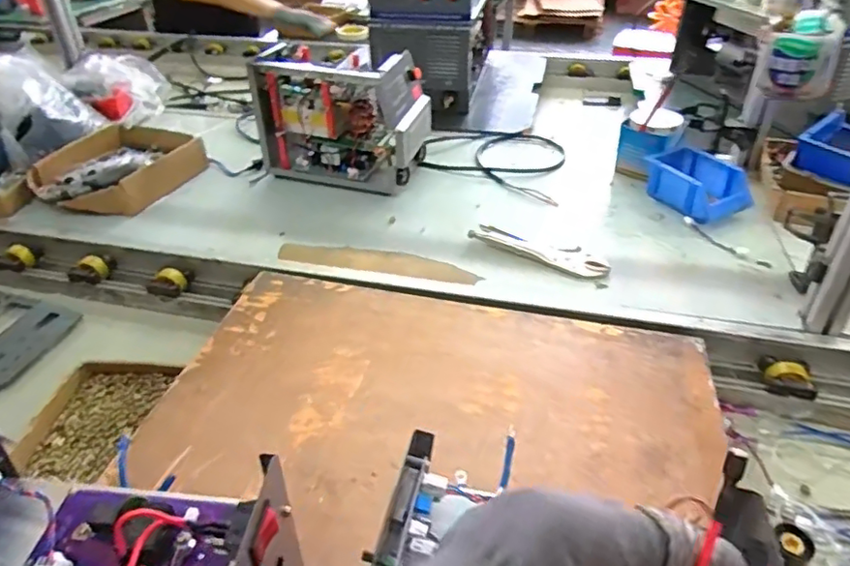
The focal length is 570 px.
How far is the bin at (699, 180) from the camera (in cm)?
99.1
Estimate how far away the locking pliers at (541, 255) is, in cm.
88.0
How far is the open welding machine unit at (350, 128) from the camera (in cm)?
106.6
